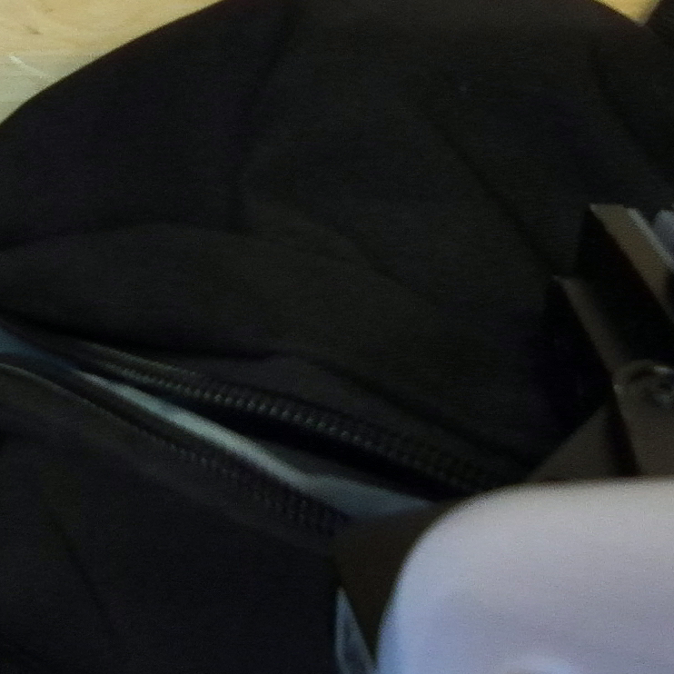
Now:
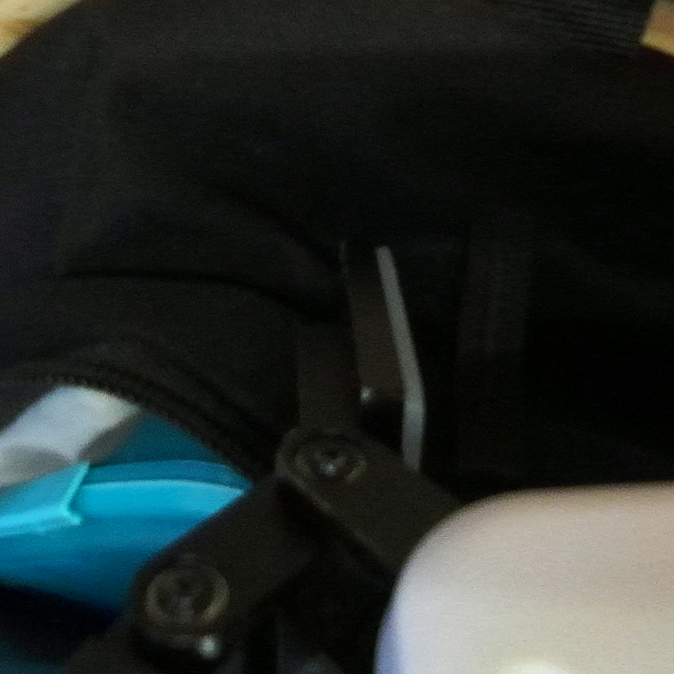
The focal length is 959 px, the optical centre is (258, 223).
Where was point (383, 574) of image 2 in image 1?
on the gripper
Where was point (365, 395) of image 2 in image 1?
on the gripper
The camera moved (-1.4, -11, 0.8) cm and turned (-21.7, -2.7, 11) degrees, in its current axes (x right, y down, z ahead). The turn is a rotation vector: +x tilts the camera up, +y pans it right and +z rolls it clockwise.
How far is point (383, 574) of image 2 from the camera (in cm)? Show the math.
Match in image 1: it moves with the camera, so can't triangulate
Depth ≈ 9.4 cm
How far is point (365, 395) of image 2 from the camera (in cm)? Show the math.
Match in image 1: it moves with the camera, so can't triangulate
Depth ≈ 11.2 cm
